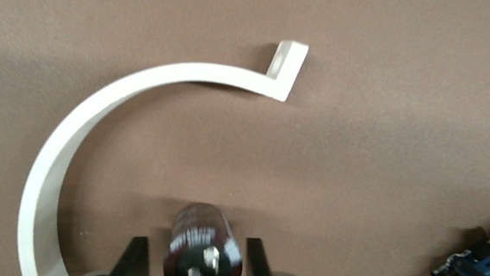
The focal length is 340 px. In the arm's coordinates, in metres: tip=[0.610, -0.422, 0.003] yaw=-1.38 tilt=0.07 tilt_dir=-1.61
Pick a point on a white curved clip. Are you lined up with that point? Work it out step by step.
White curved clip: at (99, 105)
Where the gripper would land: (196, 267)
Error right in the image ≈ -0.036 m
Error up in the image ≈ 0.080 m
Image right, in the arm's axes = (cos(yaw), sin(yaw)) = (cos(-1.38), sin(-1.38)) = (0.190, -0.982)
Image up, in the arm's axes = (-sin(yaw), cos(yaw)) = (0.982, 0.190)
Move = error right × image right + error up × image up = -0.036 × (0.190, -0.982) + 0.080 × (0.982, 0.190) = (0.072, 0.051) m
Goal = tip + move = (0.610, -0.422) + (0.072, 0.051) = (0.682, -0.371) m
Distance to move = √(0.072² + 0.051²) = 0.088 m
Lined up (within 0.02 m)? 0.088 ≥ 0.02, so no
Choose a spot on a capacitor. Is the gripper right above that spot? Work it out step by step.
Capacitor: at (201, 252)
Where the gripper would land: (196, 267)
Error right in the image ≈ 0.003 m
Error up in the image ≈ 0.025 m
Image right, in the arm's axes = (cos(yaw), sin(yaw)) = (cos(-1.38), sin(-1.38)) = (0.190, -0.982)
Image up, in the arm's axes = (-sin(yaw), cos(yaw)) = (0.982, 0.190)
Move = error right × image right + error up × image up = 0.003 × (0.190, -0.982) + 0.025 × (0.982, 0.190) = (0.025, 0.002) m
Goal = tip + move = (0.610, -0.422) + (0.025, 0.002) = (0.635, -0.420) m
Distance to move = √(0.025² + 0.002²) = 0.025 m
Lined up (within 0.02 m)? 0.025 ≥ 0.02, so no
